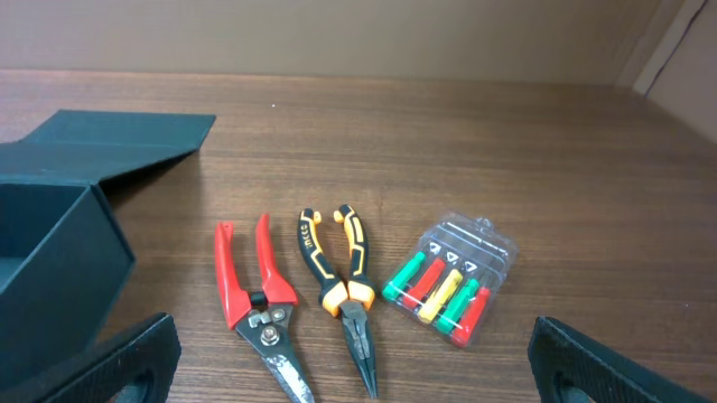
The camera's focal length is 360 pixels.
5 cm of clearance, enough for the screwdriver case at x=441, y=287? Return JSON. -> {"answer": false}
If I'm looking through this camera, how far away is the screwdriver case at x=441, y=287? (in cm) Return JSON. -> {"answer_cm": 27.7}
